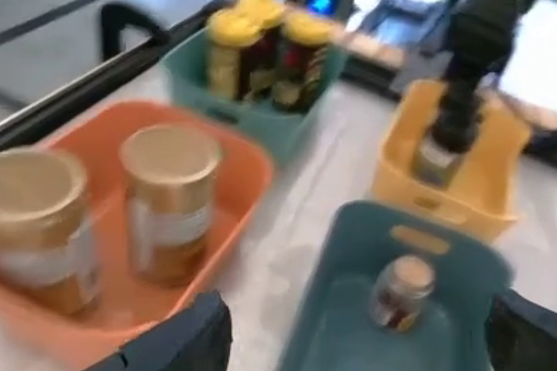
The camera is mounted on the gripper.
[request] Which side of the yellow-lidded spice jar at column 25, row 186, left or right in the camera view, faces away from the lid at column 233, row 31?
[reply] left
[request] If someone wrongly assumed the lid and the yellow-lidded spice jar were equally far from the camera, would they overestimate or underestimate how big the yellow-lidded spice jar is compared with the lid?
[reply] overestimate
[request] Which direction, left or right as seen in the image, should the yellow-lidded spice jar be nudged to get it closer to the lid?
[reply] right
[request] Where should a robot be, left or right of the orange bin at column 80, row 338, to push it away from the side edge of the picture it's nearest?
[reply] left
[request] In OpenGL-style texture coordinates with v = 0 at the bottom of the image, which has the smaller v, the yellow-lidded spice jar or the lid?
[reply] the yellow-lidded spice jar
